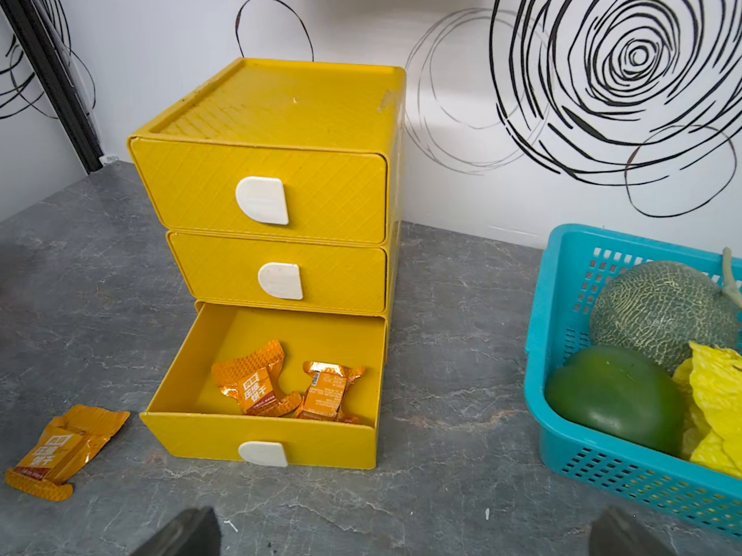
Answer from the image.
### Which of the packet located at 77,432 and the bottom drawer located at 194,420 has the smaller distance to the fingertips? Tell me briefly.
It would be the bottom drawer.

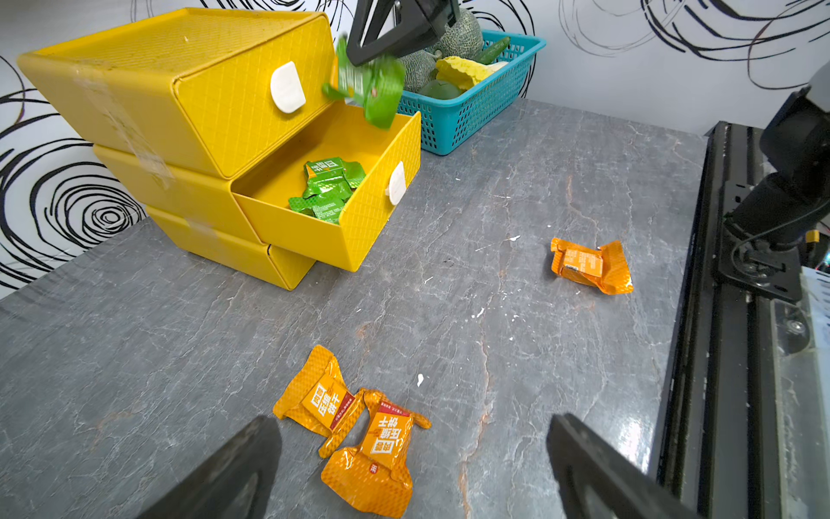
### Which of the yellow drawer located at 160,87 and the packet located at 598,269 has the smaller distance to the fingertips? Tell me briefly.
It would be the yellow drawer.

